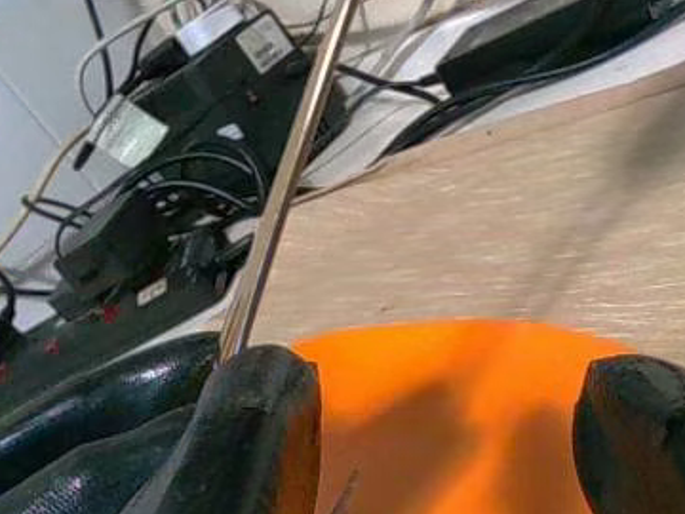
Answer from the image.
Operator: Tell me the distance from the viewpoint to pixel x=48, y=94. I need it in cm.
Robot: 72.4 centimetres.
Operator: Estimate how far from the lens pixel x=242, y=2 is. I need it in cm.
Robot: 60.4 centimetres.
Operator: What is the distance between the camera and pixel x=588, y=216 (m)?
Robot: 0.275 metres.
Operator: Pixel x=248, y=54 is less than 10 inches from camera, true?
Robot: No.
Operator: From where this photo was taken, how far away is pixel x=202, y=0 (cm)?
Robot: 66.2 centimetres.
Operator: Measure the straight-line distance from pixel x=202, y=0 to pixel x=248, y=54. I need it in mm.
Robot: 114 millimetres.
